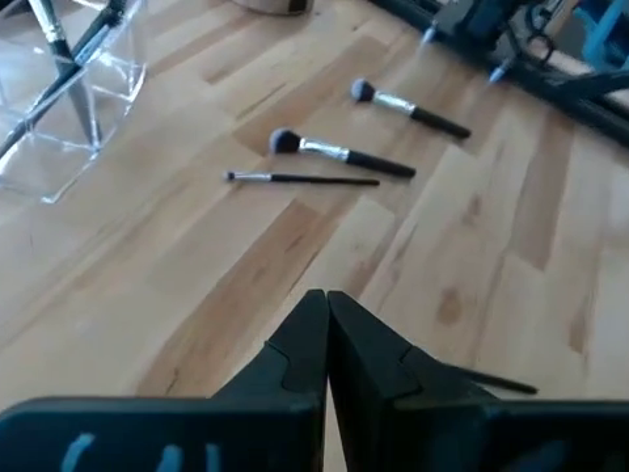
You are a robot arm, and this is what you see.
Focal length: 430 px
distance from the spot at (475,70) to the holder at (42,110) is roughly 53 cm
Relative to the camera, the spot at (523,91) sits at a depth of 59 cm.
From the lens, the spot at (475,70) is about 59 cm away.
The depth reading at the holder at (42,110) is 26 cm.
